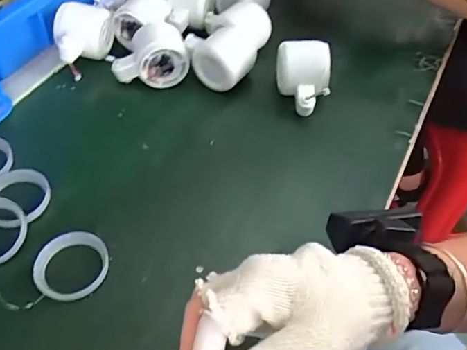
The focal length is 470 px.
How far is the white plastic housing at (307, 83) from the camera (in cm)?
50.1
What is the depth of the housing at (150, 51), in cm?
52.7
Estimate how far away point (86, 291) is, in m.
0.388
